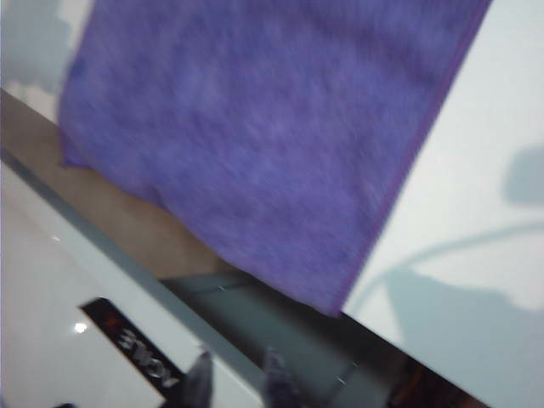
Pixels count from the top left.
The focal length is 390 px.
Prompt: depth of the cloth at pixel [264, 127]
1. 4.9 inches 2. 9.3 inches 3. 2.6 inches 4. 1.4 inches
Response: 2

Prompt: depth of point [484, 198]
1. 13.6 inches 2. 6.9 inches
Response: 2

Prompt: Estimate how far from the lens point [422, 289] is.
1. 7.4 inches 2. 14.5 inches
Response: 1

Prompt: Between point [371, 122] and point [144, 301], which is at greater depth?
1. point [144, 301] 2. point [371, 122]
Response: 1

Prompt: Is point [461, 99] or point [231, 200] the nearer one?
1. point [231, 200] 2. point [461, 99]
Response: 2

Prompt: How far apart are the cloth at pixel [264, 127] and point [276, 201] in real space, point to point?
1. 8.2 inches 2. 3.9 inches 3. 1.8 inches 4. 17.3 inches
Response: 3

